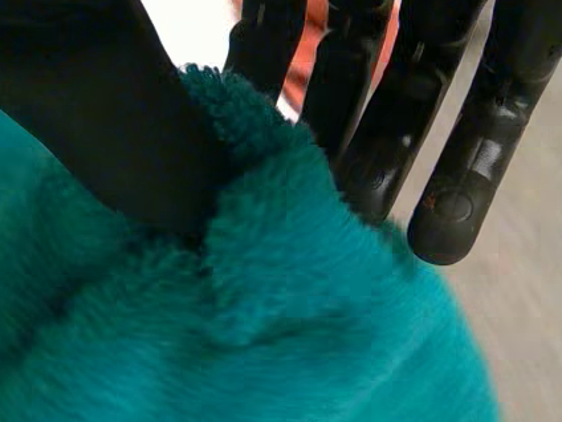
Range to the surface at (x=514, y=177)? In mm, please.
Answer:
Around 712 mm
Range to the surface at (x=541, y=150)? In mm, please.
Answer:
Around 705 mm
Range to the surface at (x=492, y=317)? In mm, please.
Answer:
Around 653 mm
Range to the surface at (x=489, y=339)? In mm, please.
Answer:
Around 644 mm
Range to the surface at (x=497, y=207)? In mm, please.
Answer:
Around 708 mm
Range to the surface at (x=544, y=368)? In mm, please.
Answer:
Around 596 mm
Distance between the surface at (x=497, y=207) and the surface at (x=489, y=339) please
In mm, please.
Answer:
Around 180 mm
